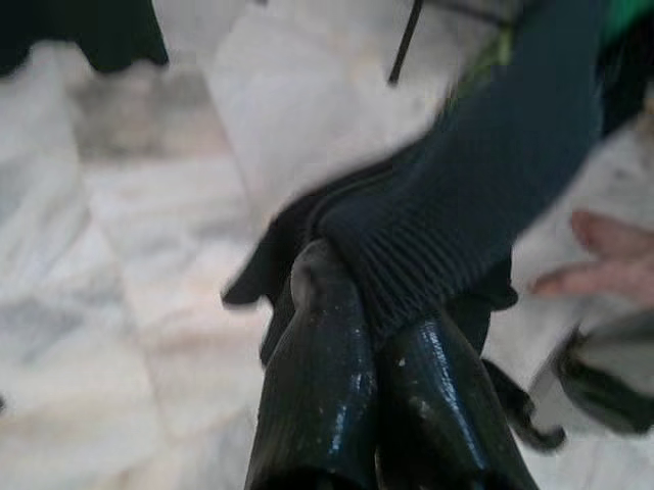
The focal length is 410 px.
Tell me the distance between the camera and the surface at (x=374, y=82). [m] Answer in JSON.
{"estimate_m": 0.95}
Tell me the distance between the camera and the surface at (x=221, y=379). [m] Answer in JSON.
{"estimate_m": 0.69}
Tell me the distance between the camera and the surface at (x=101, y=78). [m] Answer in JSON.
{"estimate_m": 0.91}
